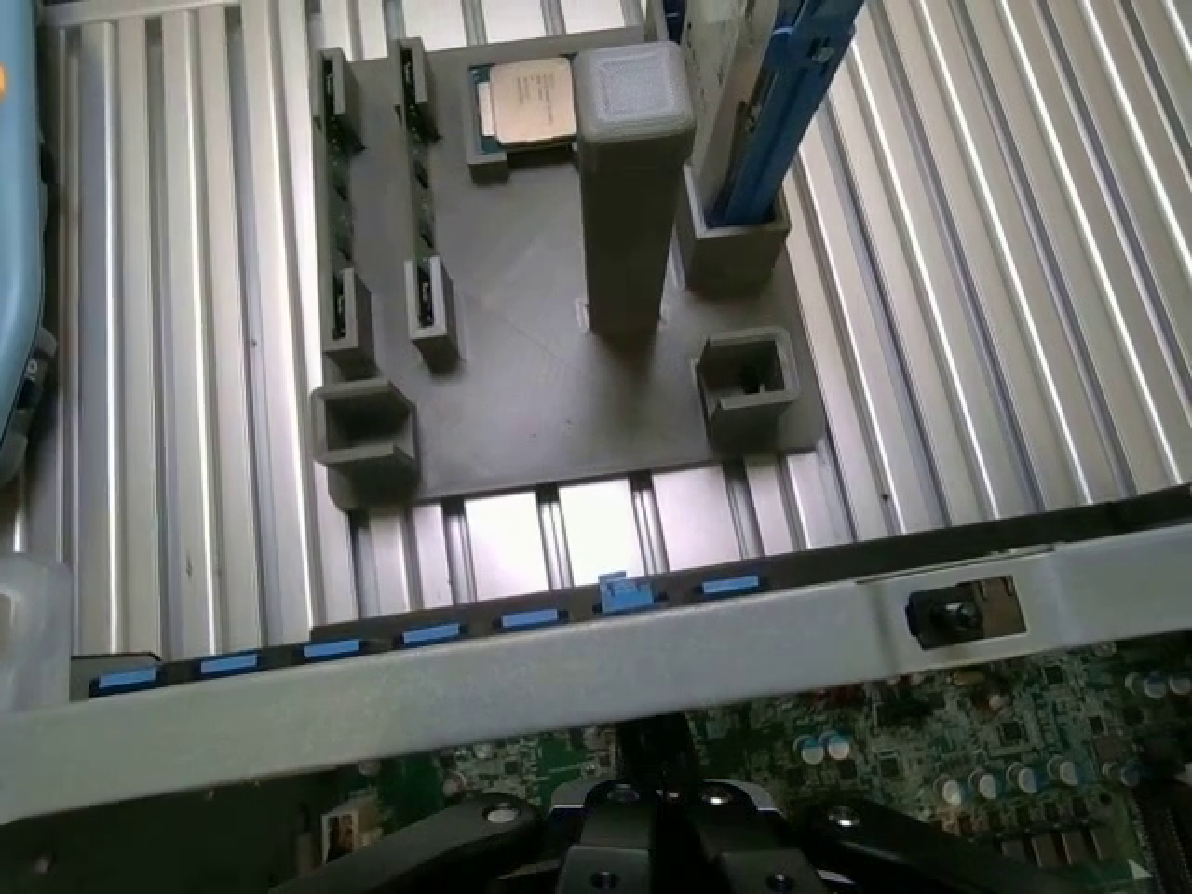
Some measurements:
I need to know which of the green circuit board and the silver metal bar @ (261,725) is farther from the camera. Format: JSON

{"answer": "green circuit board"}

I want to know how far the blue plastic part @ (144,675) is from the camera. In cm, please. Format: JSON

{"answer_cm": 14.3}

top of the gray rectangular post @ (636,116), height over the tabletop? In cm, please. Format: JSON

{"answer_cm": 14.9}

